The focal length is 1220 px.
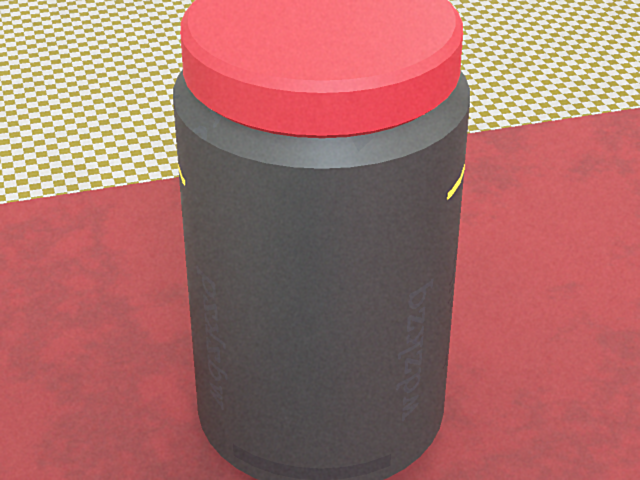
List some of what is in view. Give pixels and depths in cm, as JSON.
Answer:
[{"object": "jar", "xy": [321, 227], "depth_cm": 28.8}]

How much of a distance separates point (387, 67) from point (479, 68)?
2175 mm

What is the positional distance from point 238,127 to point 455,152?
0.054m

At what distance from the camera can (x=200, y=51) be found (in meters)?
0.283

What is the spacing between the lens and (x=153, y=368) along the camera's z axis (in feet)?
1.286

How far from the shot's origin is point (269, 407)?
32.6 cm

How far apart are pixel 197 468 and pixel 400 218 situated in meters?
0.111

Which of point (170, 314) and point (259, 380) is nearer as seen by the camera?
point (259, 380)

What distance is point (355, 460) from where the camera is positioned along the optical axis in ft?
1.103

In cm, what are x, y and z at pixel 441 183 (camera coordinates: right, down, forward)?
(3.0, -1.4, 29.7)

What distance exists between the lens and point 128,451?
362 millimetres

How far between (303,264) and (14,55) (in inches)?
89.46

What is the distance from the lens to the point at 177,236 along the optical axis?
0.450 meters

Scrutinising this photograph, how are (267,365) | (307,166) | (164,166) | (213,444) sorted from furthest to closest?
(164,166)
(213,444)
(267,365)
(307,166)

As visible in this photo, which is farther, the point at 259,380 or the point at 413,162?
the point at 259,380

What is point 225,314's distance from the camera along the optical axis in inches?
12.43

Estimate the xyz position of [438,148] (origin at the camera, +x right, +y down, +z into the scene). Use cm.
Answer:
(2.8, -2.2, 28.9)

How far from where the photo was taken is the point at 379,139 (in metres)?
0.281
